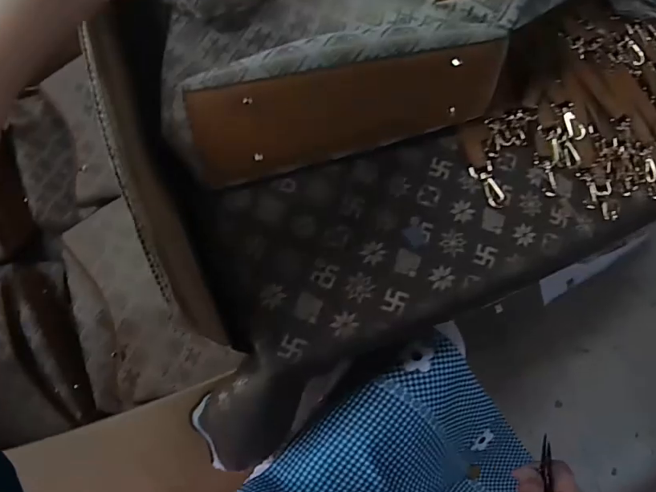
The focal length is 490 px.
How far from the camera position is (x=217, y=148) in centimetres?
40.6

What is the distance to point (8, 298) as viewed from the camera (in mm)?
705

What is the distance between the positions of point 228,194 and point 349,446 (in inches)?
11.56

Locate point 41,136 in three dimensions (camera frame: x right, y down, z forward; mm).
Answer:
(-615, -220, 908)

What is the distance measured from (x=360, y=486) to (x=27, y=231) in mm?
743

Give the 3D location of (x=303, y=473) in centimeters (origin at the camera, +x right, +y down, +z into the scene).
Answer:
(-2.4, 24.2, 48.3)

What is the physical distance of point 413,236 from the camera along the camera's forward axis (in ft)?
1.450

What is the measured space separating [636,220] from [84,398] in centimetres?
83.9

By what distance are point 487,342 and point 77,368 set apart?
37.21 inches

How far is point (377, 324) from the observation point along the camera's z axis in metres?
0.411

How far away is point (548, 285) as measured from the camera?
3.444ft

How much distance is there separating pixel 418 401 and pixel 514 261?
192 millimetres

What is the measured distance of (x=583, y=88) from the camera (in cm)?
47.2

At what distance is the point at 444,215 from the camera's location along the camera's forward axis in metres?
0.450

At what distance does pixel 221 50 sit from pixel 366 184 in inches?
7.85

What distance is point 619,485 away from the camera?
3.416 feet

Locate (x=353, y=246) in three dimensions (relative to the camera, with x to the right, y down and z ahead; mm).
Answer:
(23, 0, 437)

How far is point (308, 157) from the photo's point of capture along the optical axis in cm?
44.0
